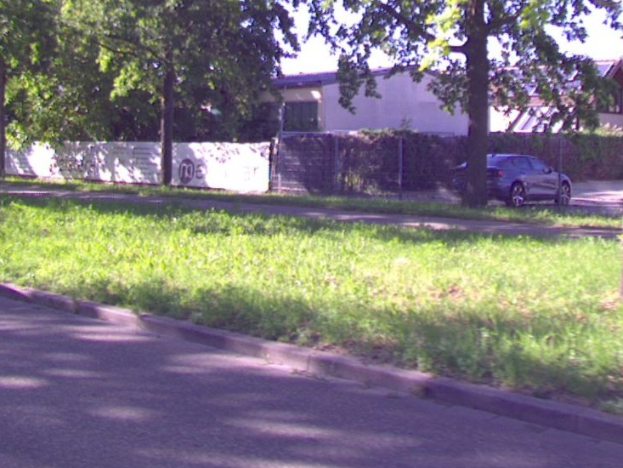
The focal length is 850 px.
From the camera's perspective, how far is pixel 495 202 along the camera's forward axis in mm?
19564

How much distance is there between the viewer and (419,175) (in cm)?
3200

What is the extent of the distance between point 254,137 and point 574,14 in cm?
1855

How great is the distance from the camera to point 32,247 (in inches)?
444

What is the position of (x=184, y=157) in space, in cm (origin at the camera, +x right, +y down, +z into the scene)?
(-472, -276, 3146)

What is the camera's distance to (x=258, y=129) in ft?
117

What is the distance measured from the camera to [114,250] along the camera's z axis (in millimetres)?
10986

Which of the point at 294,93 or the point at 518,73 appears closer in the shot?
the point at 518,73

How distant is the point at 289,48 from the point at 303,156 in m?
4.13

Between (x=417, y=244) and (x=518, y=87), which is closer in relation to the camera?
(x=417, y=244)

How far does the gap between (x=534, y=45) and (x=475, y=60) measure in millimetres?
1383

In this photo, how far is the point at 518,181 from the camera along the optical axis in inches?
854

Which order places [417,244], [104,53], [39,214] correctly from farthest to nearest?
[104,53]
[39,214]
[417,244]

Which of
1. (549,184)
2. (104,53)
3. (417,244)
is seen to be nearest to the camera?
(417,244)

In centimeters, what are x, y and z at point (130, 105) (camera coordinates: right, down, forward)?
(-729, -499, 3379)

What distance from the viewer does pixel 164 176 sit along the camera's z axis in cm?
3235

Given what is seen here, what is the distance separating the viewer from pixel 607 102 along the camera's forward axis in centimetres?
1942

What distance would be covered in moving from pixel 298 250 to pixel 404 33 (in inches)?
381

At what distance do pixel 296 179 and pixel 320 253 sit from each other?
17.6m

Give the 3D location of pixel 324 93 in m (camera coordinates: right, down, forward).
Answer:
(0.51, -5.45, 33.43)

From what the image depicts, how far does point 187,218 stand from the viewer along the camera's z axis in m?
15.2

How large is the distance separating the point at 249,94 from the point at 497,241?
19201 mm

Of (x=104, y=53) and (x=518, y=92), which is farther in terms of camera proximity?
(x=104, y=53)
